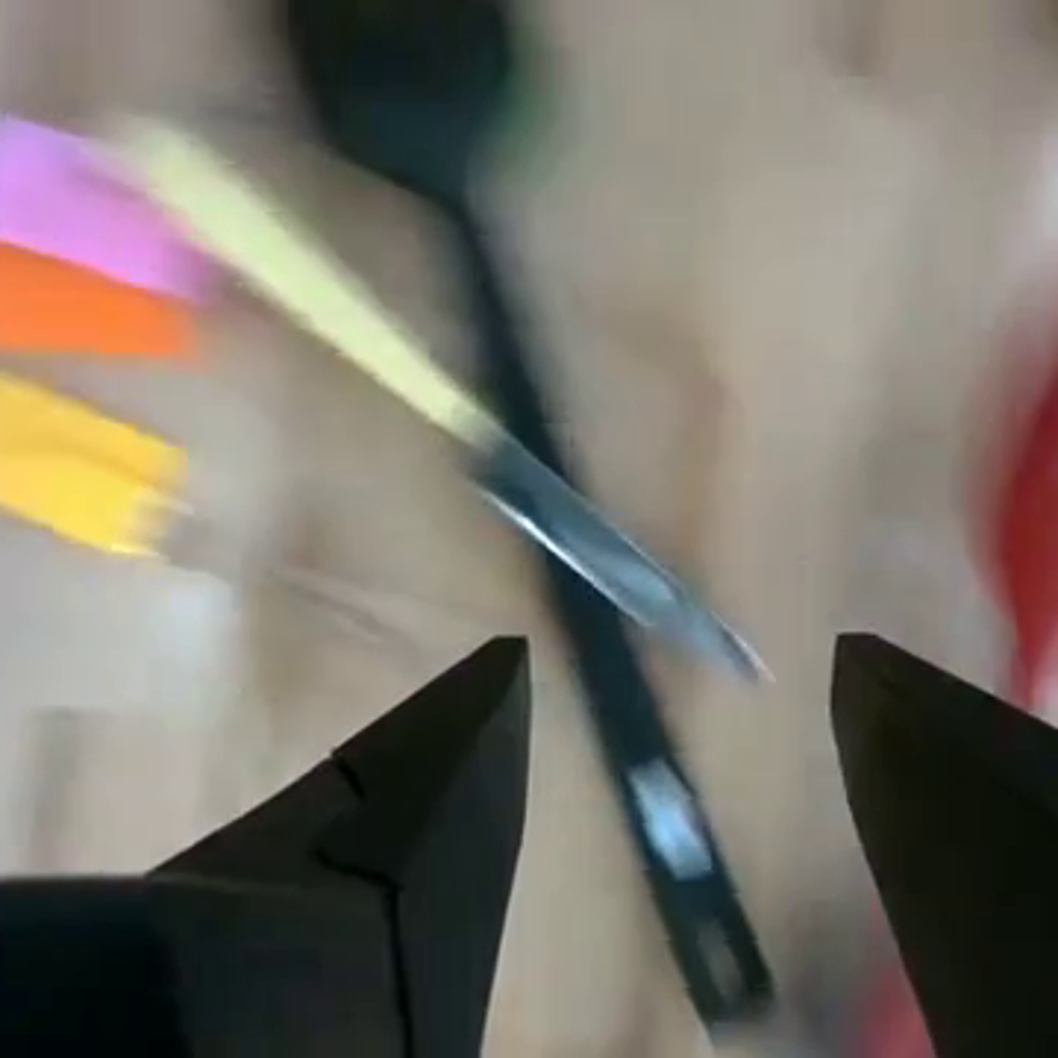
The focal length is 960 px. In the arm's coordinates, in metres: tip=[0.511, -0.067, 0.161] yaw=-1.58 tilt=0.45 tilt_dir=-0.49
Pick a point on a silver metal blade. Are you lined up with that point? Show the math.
Silver metal blade: at (548, 509)
Where the gripper would land: (528, 617)
Error right in the image ~ 0.006 m
Error up in the image ~ 0.030 m
Image right, in the arm's axes = (cos(yaw), sin(yaw)) = (cos(-1.58), sin(-1.58)) = (-0.009, -1.000)
Image up, in the arm's axes = (-sin(yaw), cos(yaw)) = (1.000, -0.009)
Move = error right * image right + error up * image up = 0.006 * (-0.009, -1.000) + 0.030 * (1.000, -0.009) = (0.030, -0.006) m
Goal = tip + move = (0.511, -0.067) + (0.030, -0.006) = (0.541, -0.073) m
Distance to move = sqrt(0.030**2 + (-0.006)**2) = 0.031 m
Lined up (within 0.02 m)? 0.031 >= 0.02, so no
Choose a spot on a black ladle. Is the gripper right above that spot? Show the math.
Black ladle: at (404, 60)
Where the gripper would land: (528, 617)
Error right in the image ~ -0.035 m
Error up in the image ~ 0.150 m
Image right, in the arm's axes = (cos(yaw), sin(yaw)) = (cos(-1.58), sin(-1.58)) = (-0.009, -1.000)
Image up, in the arm's axes = (-sin(yaw), cos(yaw)) = (1.000, -0.009)
Move = error right * image right + error up * image up = -0.035 * (-0.009, -1.000) + 0.150 * (1.000, -0.009) = (0.150, 0.034) m
Goal = tip + move = (0.511, -0.067) + (0.150, 0.034) = (0.661, -0.033) m
Distance to move = sqrt(0.150**2 + 0.034**2) = 0.154 m
Lined up (within 0.02 m)? 0.154 >= 0.02, so no
